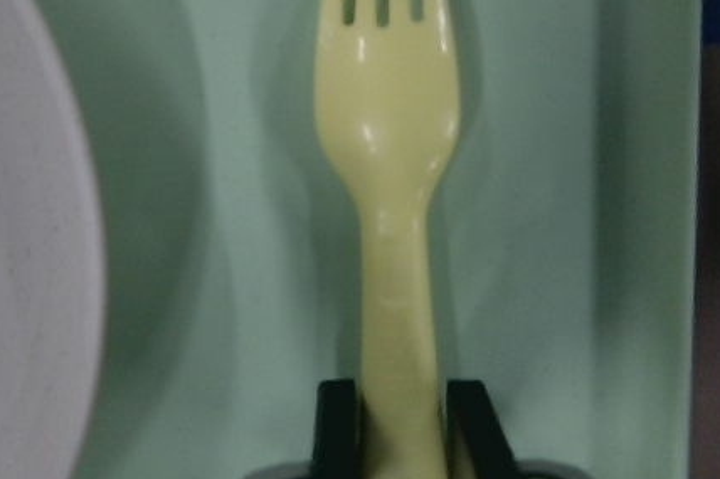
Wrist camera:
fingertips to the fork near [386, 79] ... 7 centimeters
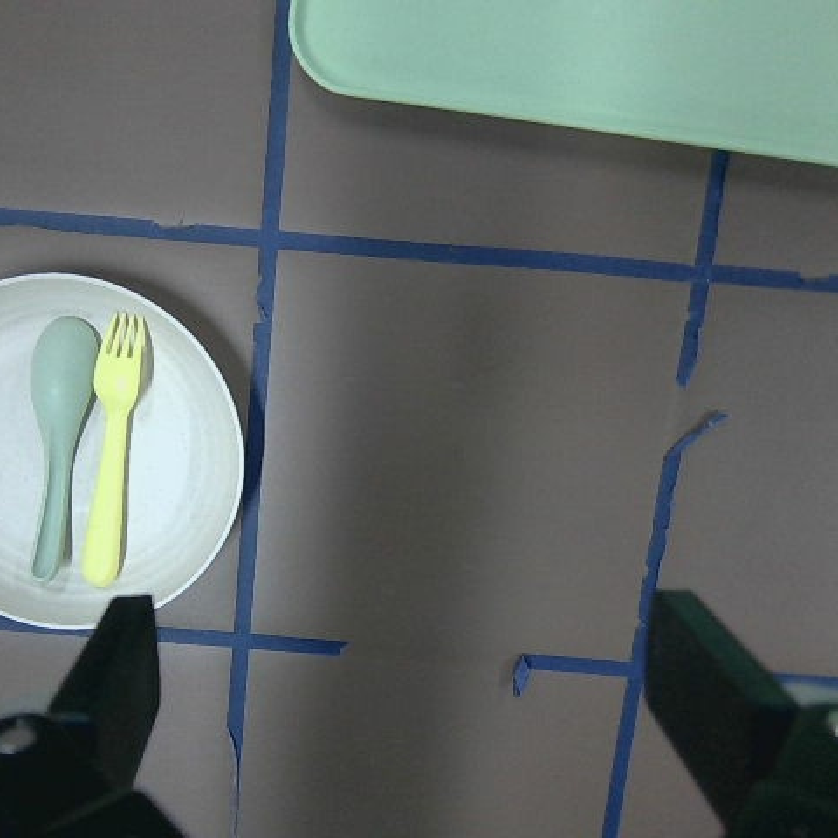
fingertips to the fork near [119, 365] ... 32 centimeters
